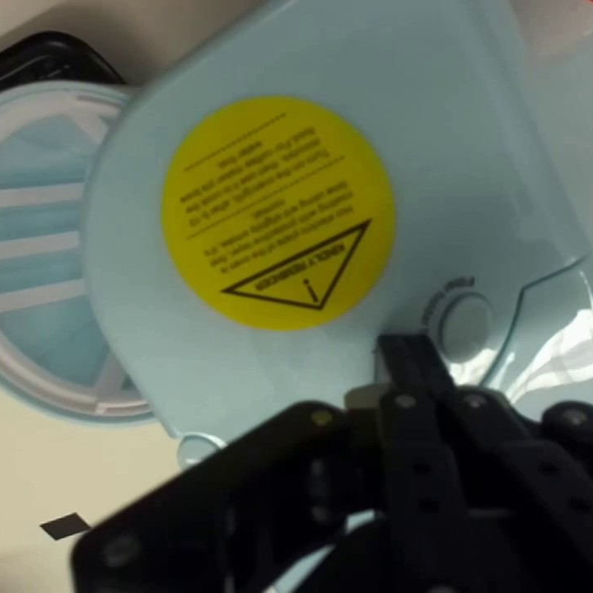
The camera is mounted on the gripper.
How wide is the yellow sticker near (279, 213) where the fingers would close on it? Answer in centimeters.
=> about 6.5 centimeters
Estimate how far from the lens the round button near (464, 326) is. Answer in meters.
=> about 0.169 meters
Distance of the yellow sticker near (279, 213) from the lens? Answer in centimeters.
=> about 16.6 centimeters
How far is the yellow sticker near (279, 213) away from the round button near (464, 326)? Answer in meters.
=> about 0.060 meters
